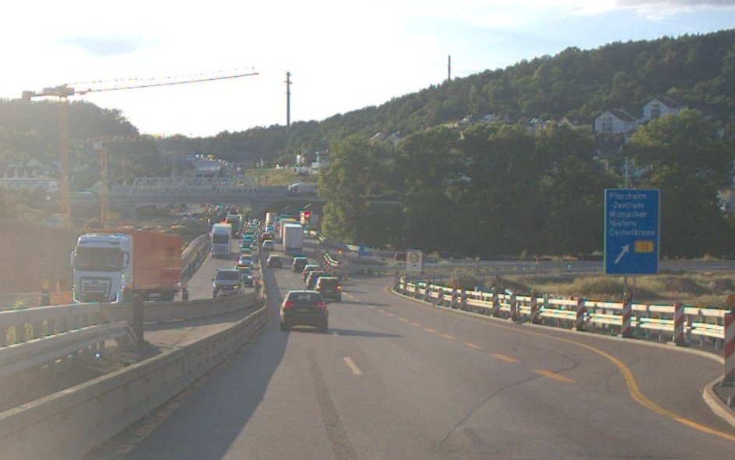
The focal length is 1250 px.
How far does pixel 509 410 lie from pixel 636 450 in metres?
4.05

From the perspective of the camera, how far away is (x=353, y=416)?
1582cm

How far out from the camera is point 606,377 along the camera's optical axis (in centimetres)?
2477

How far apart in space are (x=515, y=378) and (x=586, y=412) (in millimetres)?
5985

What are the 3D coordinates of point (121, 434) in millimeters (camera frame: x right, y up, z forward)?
(-2534, -2009, 12733)

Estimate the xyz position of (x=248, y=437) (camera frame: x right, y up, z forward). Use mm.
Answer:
(-1275, -2118, 13282)

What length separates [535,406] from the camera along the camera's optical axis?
17705mm

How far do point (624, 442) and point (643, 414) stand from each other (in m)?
3.71

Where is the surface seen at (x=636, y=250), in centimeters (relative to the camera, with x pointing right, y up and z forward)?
(985, -74, 4646)

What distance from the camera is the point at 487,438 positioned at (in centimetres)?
1362

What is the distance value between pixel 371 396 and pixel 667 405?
4387mm

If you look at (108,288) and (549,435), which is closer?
(549,435)

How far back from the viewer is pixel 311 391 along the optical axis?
19.2m

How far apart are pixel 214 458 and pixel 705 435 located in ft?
19.9

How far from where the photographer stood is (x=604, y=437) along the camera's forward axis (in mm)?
14151

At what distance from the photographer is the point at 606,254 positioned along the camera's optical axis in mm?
46022

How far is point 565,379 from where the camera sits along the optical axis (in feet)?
76.2

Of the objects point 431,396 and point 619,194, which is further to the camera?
point 619,194

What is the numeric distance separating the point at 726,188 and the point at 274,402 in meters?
6.94

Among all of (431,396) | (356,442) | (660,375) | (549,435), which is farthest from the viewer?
(660,375)

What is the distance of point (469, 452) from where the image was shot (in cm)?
1234

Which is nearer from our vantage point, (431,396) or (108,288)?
(431,396)

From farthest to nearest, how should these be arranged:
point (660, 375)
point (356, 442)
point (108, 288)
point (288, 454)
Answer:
point (108, 288), point (660, 375), point (356, 442), point (288, 454)
